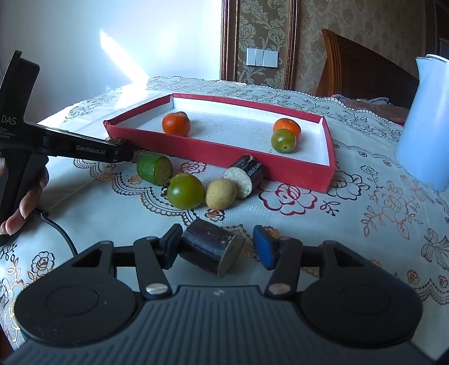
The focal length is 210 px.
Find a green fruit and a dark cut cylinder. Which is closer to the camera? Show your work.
Green fruit: pixel (186, 191), depth ≈ 17.9 cm
Dark cut cylinder: pixel (208, 246), depth ≈ 11.4 cm
Comparison: 11.4 < 17.9
Answer: dark cut cylinder
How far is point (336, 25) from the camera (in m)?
0.909
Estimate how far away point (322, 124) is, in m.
0.328
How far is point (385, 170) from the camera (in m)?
0.256
